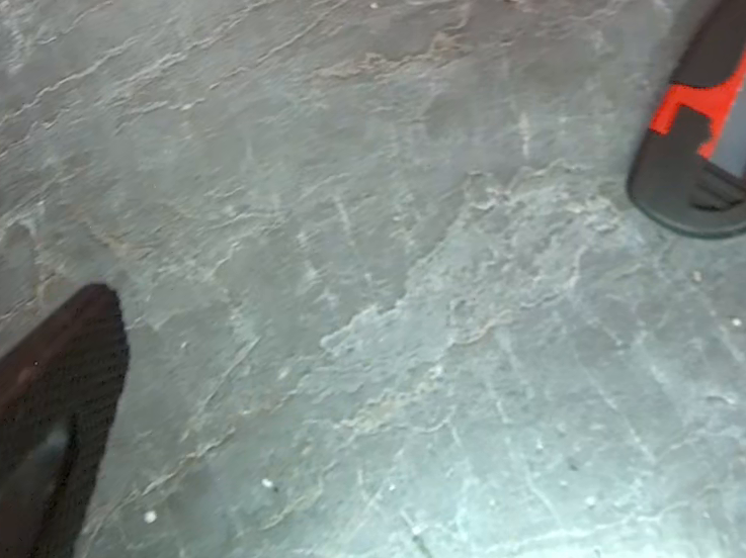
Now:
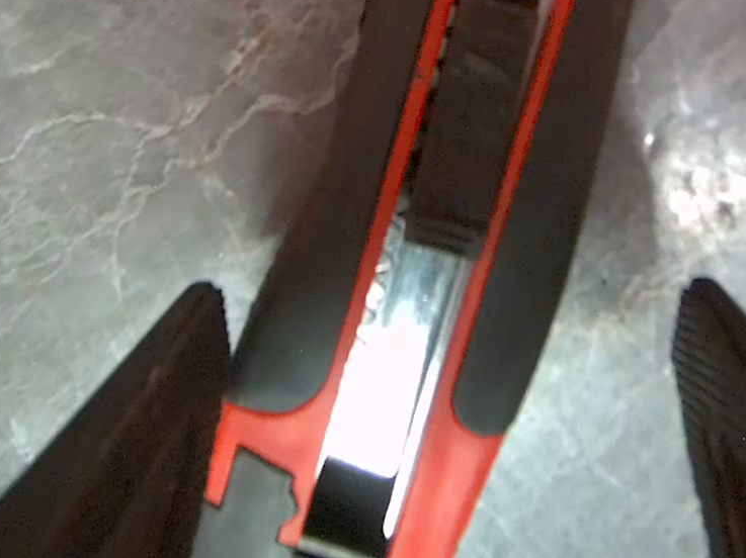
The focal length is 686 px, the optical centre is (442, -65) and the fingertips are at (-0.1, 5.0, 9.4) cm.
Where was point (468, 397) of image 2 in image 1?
out of view
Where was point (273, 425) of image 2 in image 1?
[701, 92]
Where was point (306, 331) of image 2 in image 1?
[722, 50]
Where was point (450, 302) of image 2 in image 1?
out of view
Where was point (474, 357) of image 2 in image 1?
out of view
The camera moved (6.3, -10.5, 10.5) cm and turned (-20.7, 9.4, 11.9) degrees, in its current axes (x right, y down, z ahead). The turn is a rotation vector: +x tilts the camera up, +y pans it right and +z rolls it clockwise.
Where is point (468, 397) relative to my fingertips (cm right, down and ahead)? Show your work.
Match in image 1: out of view, so can't triangulate
Depth ≈ 9.2 cm
Right of the camera ≈ 0.3 cm
Down from the camera ≈ 5.8 cm
From the fingertips = (right, down, depth) − fingertips = (0.3, 5.8, 9.2) − (-0.1, 5.0, 9.4) = (0.4, 0.8, -0.2) cm
Would closing now pinch that exact spot? yes
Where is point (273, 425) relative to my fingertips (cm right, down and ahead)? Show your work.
Match in image 1: (701, 92)
Lens distortion: small
Without the rotation = (701, 92) rotated by (20.7, -9.4, -11.9) degrees = (578, -202)
Parallax in y = -202 − 425 = -627 px
Pixels from centre = -202 − (-65) = -137 px
Depth = (focal length × move down − pixels from centre × move ahead) ÷ parallax = (686 × (-10.5) − (-137) × 10.5) ÷ (-627) = (-7203 − (-1438.5)) ÷ (-627) = -5764.5 ÷ (-627) = 9.2 cm
Right of the camera ≈ -2.3 cm
Down from the camera ≈ 6.2 cm
From the fingertips = (right, down, depth) − fingertips = (-2.3, 6.2, 9.2) − (-0.1, 5.0, 9.4) = (-2.2, 1.2, -0.2) cm
Would closing now pinch that exact spot? maybe
